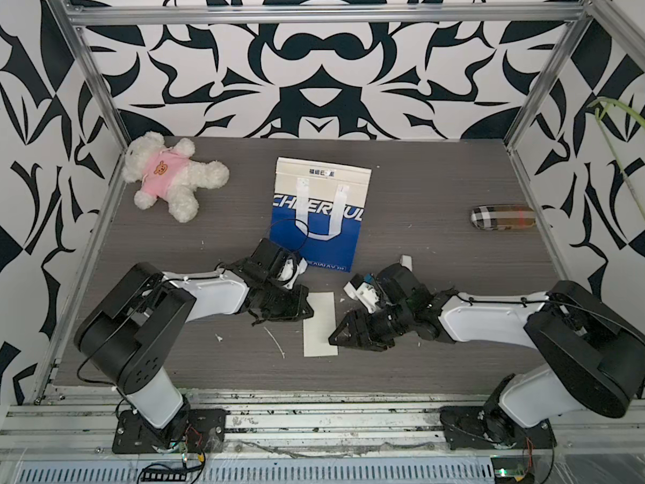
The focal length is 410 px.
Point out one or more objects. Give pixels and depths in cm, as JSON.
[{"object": "black electronics board", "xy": [153, 475], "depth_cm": 73.6}]
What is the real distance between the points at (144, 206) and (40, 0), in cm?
50.7
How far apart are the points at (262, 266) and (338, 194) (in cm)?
21.9
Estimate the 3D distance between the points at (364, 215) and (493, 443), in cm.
46.9
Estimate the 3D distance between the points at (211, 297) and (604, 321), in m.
0.489
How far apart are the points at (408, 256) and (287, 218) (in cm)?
31.5
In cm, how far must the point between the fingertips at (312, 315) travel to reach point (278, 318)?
9.9
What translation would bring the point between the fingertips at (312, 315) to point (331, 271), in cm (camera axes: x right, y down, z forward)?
4.3, -8.7, 4.1
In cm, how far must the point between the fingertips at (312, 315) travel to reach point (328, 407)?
18.0
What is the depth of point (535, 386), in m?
0.560
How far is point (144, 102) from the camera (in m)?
1.164
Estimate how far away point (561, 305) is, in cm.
51.8
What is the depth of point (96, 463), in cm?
72.2
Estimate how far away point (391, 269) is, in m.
0.742
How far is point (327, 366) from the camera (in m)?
0.830
